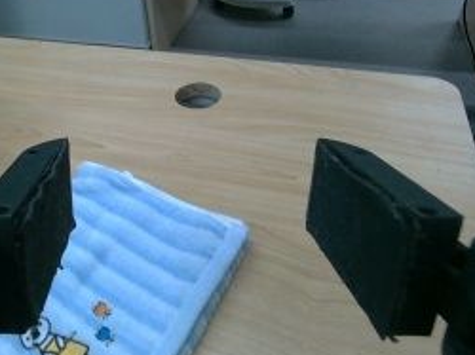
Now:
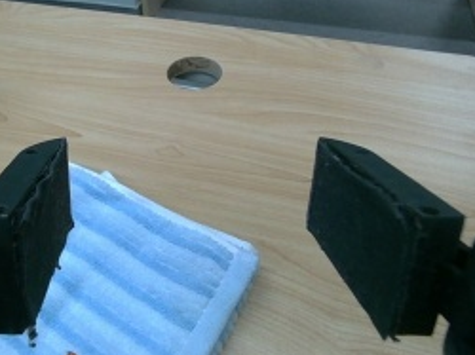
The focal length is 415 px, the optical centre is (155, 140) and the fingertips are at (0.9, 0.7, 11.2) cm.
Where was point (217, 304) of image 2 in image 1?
[215, 264]
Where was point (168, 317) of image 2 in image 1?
[176, 273]
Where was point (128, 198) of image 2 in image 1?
[144, 189]
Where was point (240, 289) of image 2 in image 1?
[234, 252]
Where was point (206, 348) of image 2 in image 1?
[206, 294]
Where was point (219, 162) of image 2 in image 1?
[218, 164]
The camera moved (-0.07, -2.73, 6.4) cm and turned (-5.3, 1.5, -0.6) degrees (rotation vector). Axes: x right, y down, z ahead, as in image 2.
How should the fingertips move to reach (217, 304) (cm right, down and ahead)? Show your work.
Same point in image 1: (215, 264)
Lens distortion: small
With the camera's turn undone = (215, 264) rotated by (5.3, -1.5, 0.6) degrees = (202, 223)
Parallax in y = 223 - 304 = -81 px
Pixels from centre = 223 - 140 = 83 px
Depth = (focal length × move down - pixels from centre × move ahead) / parallax = (415 × (-2.73) - 83 × 6.4) / (-81) = (-1132.95 - 531.2) / (-81) = -1664.15 / (-81) = 20.5 cm
Right of the camera = (x - centre x) × depth / focal length = (217 - 155) × 20.5 / 415 = 3.1 cm
Down from the camera = (y - centre y) × depth / focal length = (304 - 140) × 20.5 / 415 = 8.1 cm
From the fingertips = (right, down, depth) - fingertips = (3.1, 8.1, 20.5) - (0.9, 0.7, 11.2) = (2.2, 7.4, 9.3) cm
Is that point where the fingertips would close? no
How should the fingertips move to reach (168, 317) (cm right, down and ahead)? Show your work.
Same point in image 1: (176, 273)
Lens distortion: small
With the camera's turn undone = (176, 273) rotated by (5.3, -1.5, 0.6) degrees = (164, 232)
Parallax in y = 232 - 317 = -85 px
Pixels from centre = 232 - 140 = 92 px
Depth = (focal length × move down - pixels from centre × move ahead) / parallax = (415 × (-2.73) - 92 × 6.4) / (-85) = (-1132.95 - 588.8) / (-85) = -1721.75 / (-85) = 20.3 cm
Right of the camera = (x - centre x) × depth / focal length = (168 - 155) × 20.3 / 415 = 0.6 cm
Down from the camera = (y - centre y) × depth / focal length = (317 - 140) × 20.3 / 415 = 8.7 cm
From the fingertips = (right, down, depth) - fingertips = (0.6, 8.7, 20.3) - (0.9, 0.7, 11.2) = (-0.3, 8.0, 9.1) cm
Is that point where the fingertips would close? no
